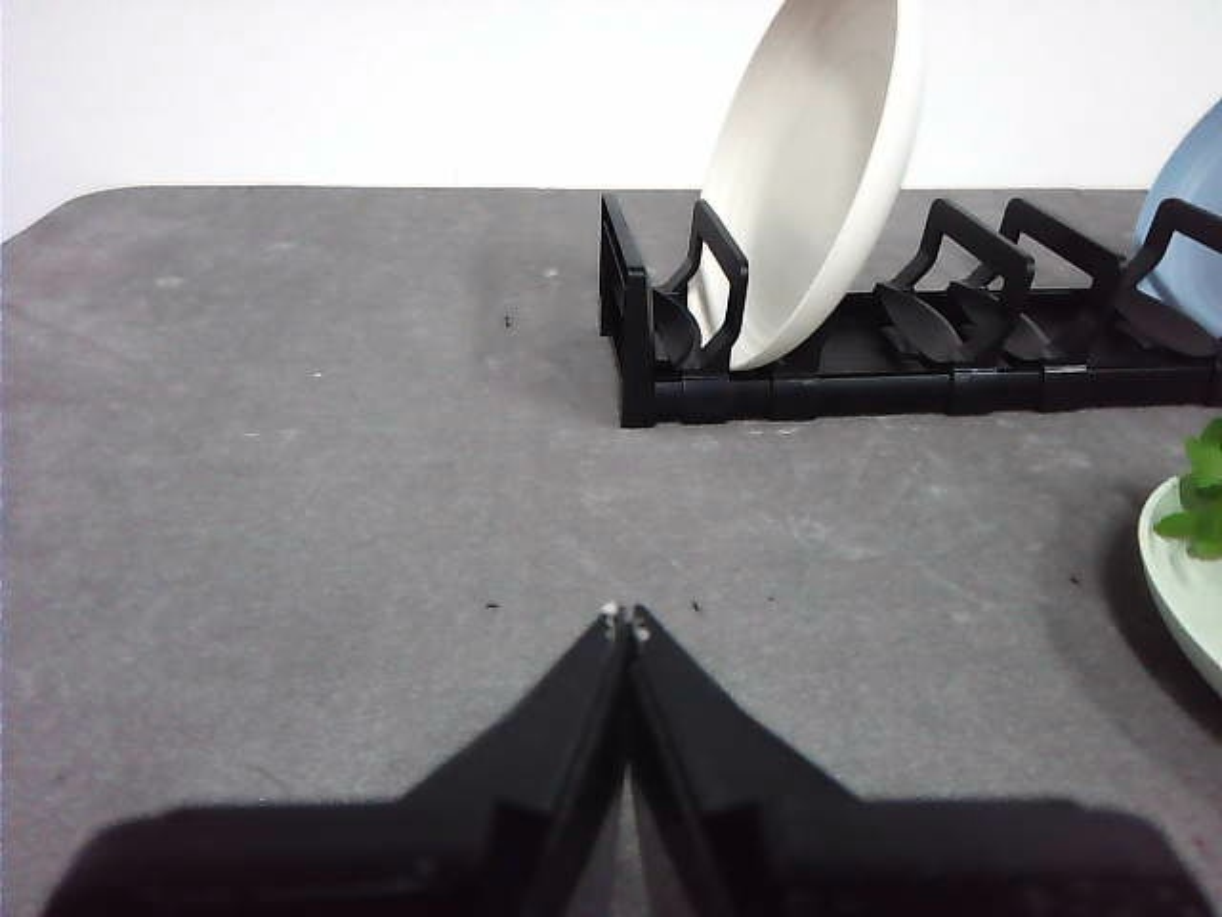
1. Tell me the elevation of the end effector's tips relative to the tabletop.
125 mm.
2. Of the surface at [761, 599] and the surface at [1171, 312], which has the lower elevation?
The surface at [761, 599].
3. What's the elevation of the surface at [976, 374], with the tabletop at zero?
18 mm.
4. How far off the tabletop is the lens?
218 mm.
